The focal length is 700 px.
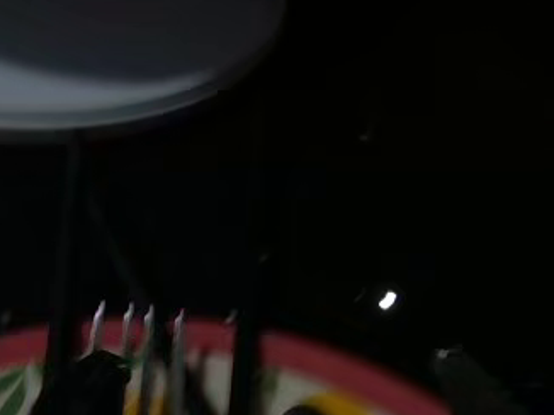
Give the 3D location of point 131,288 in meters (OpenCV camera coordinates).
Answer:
(-0.041, 0.023, 0.191)

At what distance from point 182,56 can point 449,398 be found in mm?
201

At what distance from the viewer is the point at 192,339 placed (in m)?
0.174

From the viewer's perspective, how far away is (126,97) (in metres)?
0.247

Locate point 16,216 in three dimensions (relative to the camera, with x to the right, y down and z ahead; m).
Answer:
(-0.083, 0.003, 0.216)

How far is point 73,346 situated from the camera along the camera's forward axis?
0.171 meters

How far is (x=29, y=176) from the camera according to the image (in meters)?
0.231

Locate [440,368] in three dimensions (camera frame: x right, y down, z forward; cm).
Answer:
(2.5, 2.4, 10.4)

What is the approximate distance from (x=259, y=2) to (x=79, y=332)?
0.603ft

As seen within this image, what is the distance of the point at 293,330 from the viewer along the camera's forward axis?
19.8 centimetres

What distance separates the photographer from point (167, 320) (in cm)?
18.2

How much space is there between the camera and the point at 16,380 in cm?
16.0

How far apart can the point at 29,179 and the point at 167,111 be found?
0.188 ft

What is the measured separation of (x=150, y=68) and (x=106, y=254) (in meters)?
0.088

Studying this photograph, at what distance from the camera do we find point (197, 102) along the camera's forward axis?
0.274 metres

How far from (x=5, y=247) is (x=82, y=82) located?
0.240 ft

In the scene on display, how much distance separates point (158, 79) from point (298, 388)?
5.42 inches

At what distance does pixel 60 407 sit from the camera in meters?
0.085
